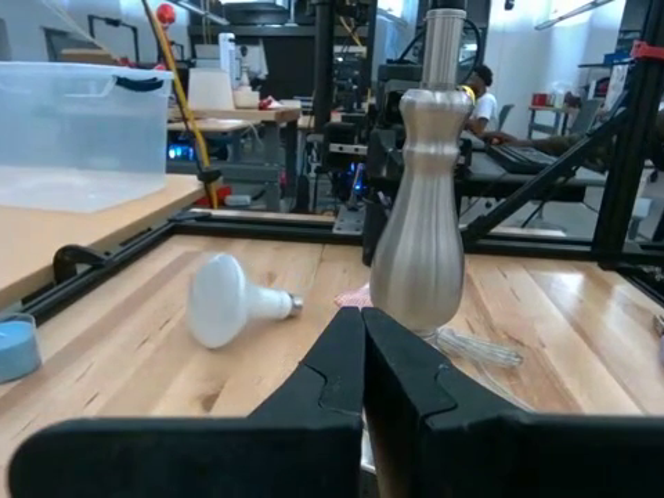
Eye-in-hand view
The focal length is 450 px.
- Find the depth of the point at (114,257). Reply in plain English.
- Around 24.0 inches.
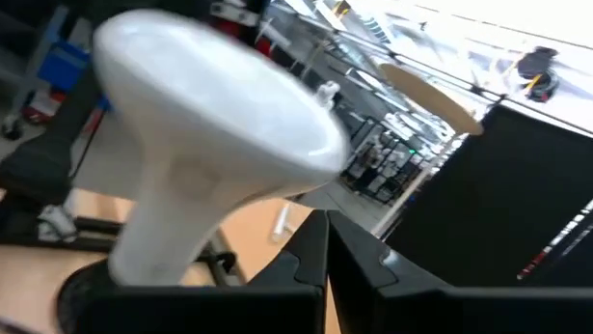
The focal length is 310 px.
- Find the depth of the point at (23,33). Reply in plain English.
- Around 86.9 inches.
